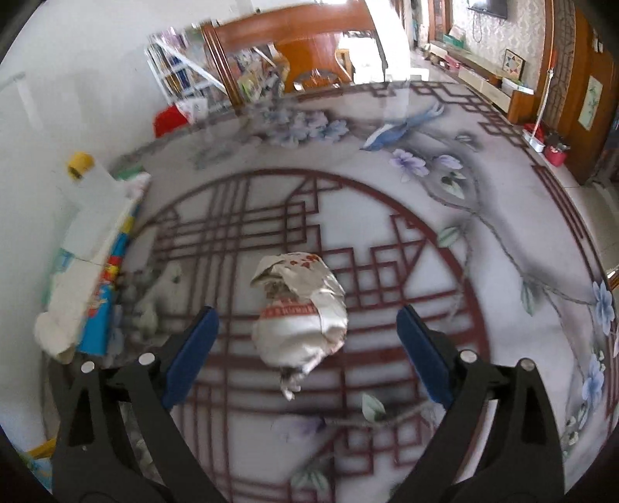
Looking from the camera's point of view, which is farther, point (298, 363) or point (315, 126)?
point (315, 126)

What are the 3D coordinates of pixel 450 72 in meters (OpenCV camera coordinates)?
(1.812, -2.160, 2.012)

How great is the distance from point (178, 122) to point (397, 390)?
926mm

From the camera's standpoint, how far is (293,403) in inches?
5.42

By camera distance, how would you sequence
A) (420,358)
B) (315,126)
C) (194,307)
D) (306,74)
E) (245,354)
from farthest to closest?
1. (306,74)
2. (315,126)
3. (194,307)
4. (245,354)
5. (420,358)

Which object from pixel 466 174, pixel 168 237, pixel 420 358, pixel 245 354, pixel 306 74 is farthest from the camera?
pixel 306 74

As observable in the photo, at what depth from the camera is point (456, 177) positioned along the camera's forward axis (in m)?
0.217

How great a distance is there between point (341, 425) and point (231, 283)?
14.6cm

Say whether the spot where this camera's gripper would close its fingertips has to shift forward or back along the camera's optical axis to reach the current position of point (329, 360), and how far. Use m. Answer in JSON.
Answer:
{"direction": "forward", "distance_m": 0.022}

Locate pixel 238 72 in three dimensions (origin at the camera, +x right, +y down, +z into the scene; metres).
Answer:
(-0.364, -0.900, 0.985)

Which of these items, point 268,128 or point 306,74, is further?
point 306,74

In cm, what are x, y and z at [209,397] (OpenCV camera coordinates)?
(-7.7, 12.2, 14.6)

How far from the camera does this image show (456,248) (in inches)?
6.91

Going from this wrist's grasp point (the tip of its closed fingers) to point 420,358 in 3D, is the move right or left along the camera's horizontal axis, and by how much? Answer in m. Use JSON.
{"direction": "right", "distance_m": 0.045}

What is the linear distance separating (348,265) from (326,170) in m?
0.119

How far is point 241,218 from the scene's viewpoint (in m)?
0.240

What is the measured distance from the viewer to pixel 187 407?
142mm

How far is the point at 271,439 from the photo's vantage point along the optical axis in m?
0.123

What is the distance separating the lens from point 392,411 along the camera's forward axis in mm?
122

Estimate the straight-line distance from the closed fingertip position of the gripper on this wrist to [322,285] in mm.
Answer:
15

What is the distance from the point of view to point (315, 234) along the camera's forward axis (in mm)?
211

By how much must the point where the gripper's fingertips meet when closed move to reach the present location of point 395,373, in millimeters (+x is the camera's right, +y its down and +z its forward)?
(59, 52, 7)

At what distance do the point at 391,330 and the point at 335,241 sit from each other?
88mm

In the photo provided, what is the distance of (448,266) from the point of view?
0.169m

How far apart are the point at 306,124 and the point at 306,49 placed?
9.02 inches

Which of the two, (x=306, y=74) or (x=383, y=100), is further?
(x=306, y=74)

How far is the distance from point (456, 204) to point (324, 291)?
166 mm
